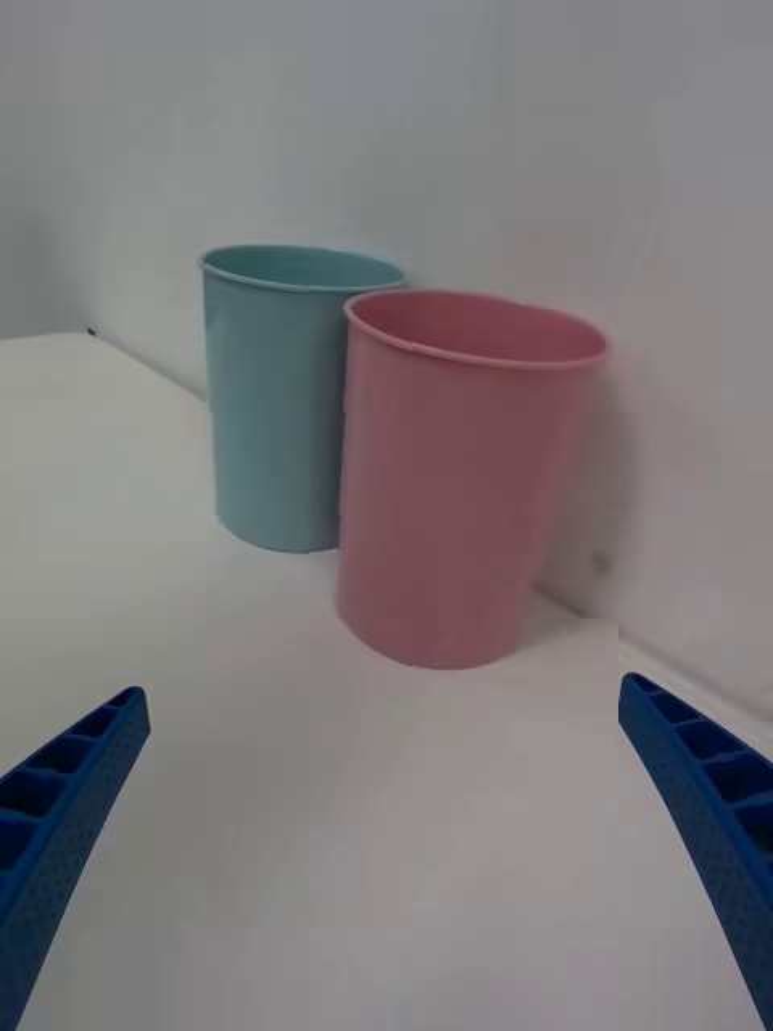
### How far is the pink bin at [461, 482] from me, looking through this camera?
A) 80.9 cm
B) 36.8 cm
B

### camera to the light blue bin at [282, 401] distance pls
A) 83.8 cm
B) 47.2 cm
B

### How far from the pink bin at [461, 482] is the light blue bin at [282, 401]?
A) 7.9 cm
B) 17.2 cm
B

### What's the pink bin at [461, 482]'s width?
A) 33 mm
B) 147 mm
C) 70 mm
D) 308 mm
B

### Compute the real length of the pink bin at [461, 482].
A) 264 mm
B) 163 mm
A

